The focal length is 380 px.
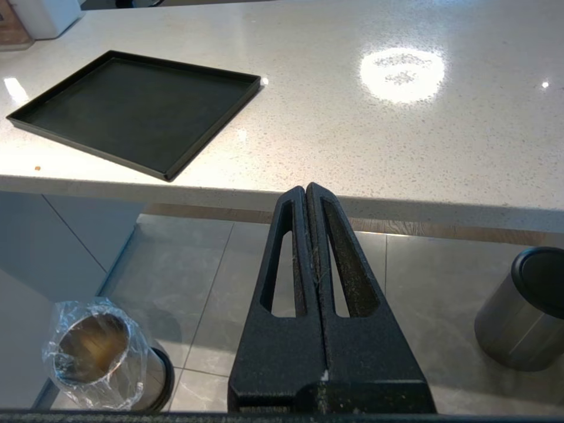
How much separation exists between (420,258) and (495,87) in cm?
82.5

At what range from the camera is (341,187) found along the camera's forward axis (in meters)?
0.422

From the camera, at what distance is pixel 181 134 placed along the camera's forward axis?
51.2 cm

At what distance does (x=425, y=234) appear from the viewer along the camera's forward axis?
4.330ft

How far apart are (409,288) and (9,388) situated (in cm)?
114.9

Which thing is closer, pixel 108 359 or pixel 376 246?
pixel 108 359

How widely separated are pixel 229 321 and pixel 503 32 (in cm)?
100.4

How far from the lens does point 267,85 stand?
58.2 cm

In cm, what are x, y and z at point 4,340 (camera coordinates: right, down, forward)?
(-68.3, 31.7, 88.4)

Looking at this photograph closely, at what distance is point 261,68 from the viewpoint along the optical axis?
0.620m

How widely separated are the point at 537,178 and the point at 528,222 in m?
0.051

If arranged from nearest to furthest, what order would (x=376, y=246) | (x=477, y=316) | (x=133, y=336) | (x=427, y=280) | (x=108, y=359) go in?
1. (x=133, y=336)
2. (x=108, y=359)
3. (x=477, y=316)
4. (x=427, y=280)
5. (x=376, y=246)

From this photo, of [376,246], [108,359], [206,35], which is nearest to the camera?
[206,35]

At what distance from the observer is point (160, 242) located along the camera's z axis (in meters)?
1.403

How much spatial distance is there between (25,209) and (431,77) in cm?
94.5

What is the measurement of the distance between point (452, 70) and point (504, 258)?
89.6 centimetres

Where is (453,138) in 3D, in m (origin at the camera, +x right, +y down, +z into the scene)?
(0.209, -0.089, 0.457)

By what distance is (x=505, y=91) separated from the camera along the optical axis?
0.508 meters

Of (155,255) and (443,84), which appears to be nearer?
(443,84)

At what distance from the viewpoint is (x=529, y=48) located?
573 millimetres

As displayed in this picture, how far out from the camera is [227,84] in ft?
1.920

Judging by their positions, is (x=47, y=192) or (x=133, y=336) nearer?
(x=47, y=192)

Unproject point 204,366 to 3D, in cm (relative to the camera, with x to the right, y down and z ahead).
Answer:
(-23.1, 45.9, 108.3)
